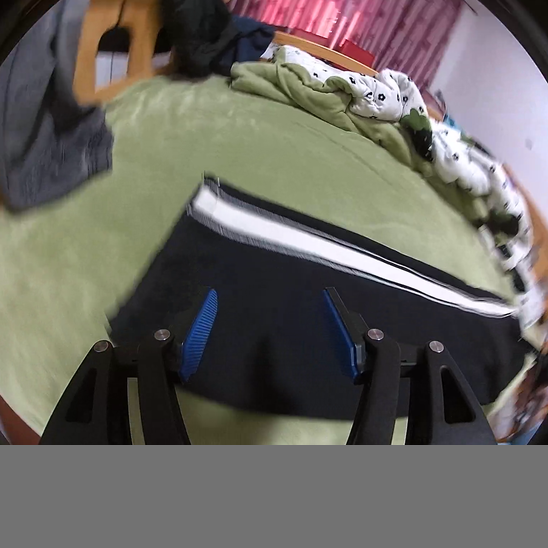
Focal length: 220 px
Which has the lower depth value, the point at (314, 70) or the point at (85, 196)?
point at (85, 196)
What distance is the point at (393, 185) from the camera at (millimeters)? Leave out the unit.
519
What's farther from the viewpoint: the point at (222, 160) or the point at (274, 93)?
point at (274, 93)
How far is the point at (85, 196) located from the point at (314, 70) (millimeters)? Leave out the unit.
766
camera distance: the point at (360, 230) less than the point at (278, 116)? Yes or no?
yes
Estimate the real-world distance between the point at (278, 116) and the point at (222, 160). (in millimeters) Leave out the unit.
312
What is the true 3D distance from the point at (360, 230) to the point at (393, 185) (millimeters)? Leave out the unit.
282
